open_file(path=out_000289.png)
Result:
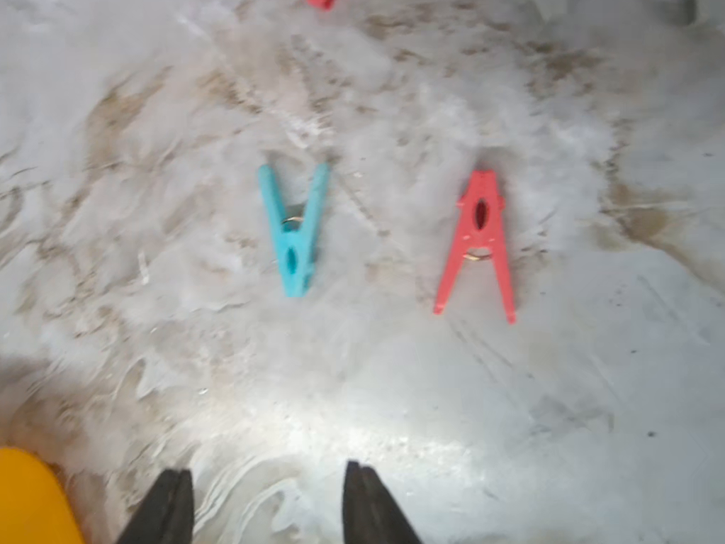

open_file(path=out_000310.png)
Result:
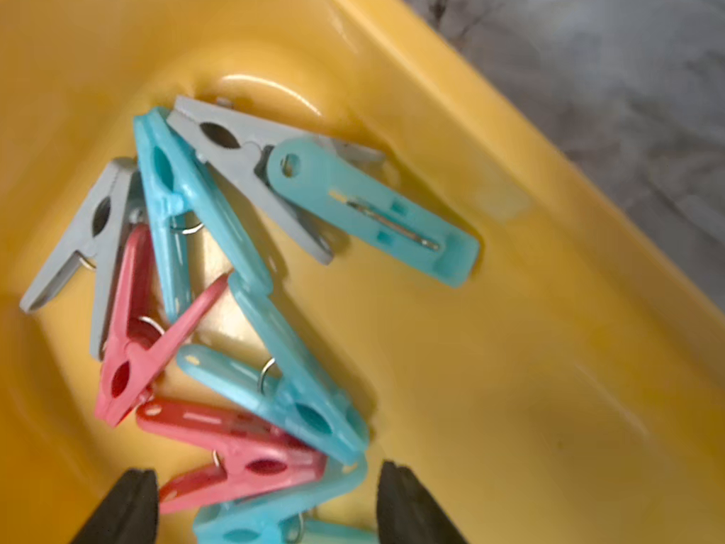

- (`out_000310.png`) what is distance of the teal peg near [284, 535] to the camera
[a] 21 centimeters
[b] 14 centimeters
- b
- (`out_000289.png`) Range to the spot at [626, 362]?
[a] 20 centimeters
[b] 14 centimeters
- a
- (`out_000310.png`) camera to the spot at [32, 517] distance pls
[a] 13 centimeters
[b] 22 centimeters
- a
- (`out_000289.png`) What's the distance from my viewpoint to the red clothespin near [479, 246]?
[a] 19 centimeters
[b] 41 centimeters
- a
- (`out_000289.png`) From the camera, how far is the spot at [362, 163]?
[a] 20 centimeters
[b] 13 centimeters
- a
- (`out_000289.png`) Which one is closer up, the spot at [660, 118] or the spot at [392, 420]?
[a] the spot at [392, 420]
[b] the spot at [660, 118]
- b
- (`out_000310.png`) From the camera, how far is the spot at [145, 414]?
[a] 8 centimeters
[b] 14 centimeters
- b
